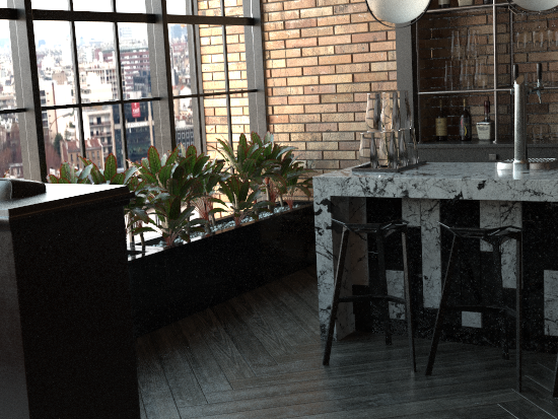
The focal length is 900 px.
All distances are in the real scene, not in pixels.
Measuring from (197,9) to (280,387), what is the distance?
326 centimetres

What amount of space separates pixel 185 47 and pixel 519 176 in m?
2.88

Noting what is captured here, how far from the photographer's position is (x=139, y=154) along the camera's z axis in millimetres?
5987

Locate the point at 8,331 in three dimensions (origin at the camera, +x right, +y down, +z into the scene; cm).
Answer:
(-71, 32, 232)

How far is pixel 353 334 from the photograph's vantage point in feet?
16.4

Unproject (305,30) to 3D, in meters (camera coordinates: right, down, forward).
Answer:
(0.20, -1.36, 6.89)

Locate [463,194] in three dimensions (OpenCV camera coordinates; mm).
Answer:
(888, -73, 4395)

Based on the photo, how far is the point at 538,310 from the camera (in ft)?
14.8

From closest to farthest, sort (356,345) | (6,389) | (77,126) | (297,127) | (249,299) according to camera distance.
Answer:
(6,389), (356,345), (77,126), (249,299), (297,127)

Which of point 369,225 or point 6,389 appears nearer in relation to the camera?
point 6,389

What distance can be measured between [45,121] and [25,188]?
2889 millimetres

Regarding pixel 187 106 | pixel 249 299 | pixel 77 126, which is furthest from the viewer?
pixel 187 106

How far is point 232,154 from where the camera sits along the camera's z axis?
246 inches

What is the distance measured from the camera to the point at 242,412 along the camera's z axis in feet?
12.9

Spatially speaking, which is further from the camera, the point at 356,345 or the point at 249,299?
the point at 249,299

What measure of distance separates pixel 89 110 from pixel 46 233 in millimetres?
3336

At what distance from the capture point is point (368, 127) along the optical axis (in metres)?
4.94

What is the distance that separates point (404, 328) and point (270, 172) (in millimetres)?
1901

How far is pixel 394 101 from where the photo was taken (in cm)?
488

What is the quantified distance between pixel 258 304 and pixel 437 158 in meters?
1.71

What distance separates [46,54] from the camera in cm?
524

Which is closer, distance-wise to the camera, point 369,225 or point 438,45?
point 369,225

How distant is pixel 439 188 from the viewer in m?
4.45
